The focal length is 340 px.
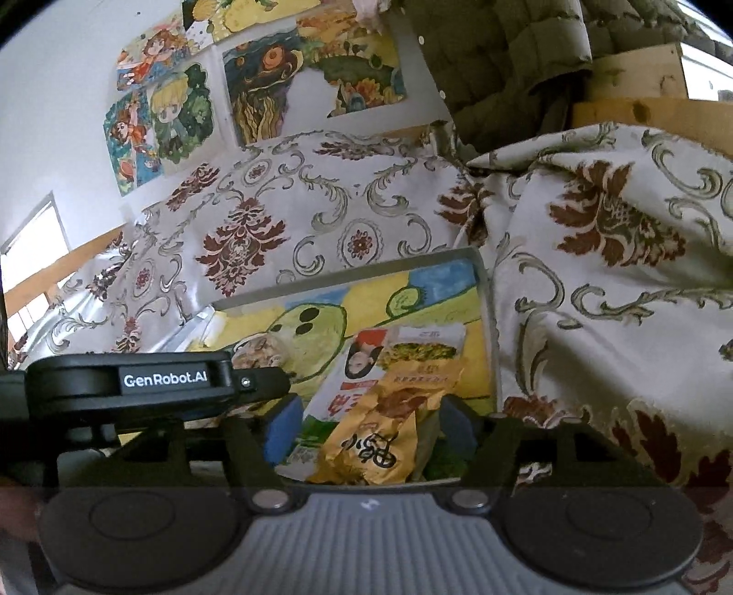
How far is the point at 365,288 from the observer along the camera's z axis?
14.24 inches

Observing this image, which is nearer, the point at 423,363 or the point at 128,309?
the point at 423,363

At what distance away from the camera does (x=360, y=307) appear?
1.132ft

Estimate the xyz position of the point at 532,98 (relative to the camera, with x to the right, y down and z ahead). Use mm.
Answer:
(248, -338, 398)

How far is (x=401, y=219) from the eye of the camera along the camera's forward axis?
17.79 inches

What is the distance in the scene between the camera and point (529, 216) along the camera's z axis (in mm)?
292

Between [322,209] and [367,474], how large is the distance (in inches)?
16.81

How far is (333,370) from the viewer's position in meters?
0.268

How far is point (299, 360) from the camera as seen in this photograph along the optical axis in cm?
30.3

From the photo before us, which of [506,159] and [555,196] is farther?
[506,159]

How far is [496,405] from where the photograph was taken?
0.185 meters

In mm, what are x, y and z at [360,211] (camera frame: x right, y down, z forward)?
(-15, -152, 471)

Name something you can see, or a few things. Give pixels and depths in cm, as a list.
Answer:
- tray (475, 351): 23.5 cm
- gold snack packet (380, 434): 17.1 cm

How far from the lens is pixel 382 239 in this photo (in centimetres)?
44.5

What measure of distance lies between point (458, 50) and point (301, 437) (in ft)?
2.187

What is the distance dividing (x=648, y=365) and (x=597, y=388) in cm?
3.3

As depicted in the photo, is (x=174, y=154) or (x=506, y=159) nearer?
(x=506, y=159)

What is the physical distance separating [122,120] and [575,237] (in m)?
1.400
